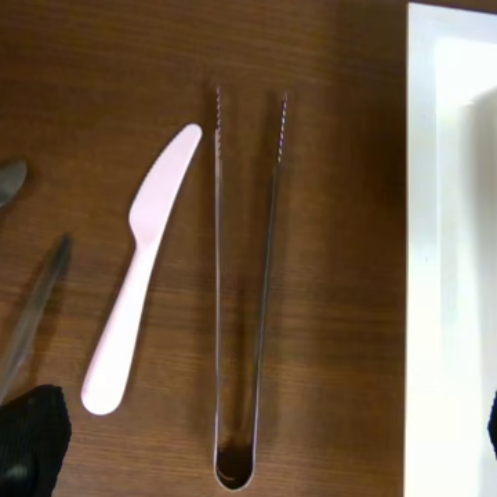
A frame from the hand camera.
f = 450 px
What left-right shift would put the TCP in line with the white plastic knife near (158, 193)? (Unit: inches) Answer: Roughly 2.9 in left for the white plastic knife near (158, 193).
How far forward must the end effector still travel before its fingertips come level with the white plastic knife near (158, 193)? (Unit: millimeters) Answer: Approximately 180 mm.
